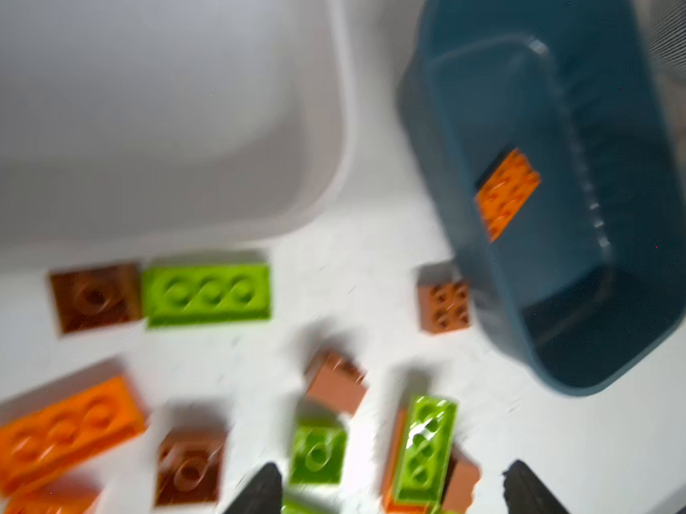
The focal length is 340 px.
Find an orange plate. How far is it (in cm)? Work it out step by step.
Location: (30, 450)
Endpoints: (46, 407), (74, 465)
Size in pixels = √((74 − 46)² + (465 − 407)²) = 64 px
True size ≈ 3.1 cm
Distance = focal length × true size / size in pixels = 340 × 3.1 / 64 = 16.5 cm
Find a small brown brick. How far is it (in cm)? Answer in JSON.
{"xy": [190, 450], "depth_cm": 18.2}
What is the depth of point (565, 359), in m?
0.25
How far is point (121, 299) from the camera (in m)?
0.17
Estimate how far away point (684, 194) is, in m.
0.23
